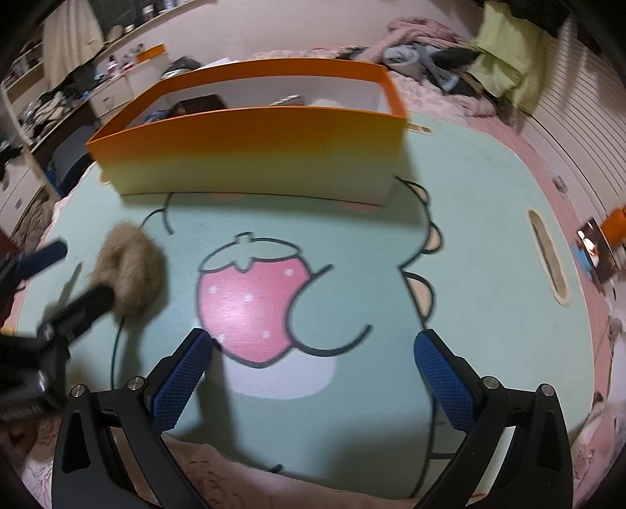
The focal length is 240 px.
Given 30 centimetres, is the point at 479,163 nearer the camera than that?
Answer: yes
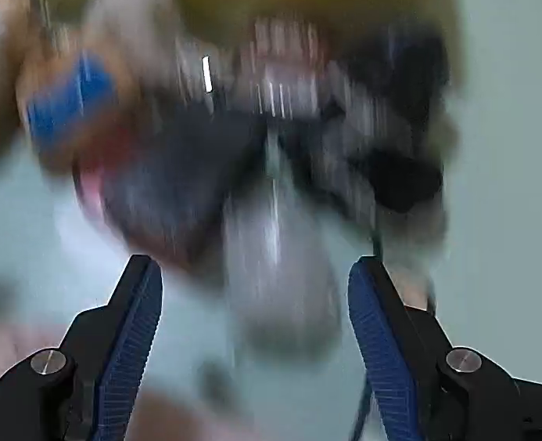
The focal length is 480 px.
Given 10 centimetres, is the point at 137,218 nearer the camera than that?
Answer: no
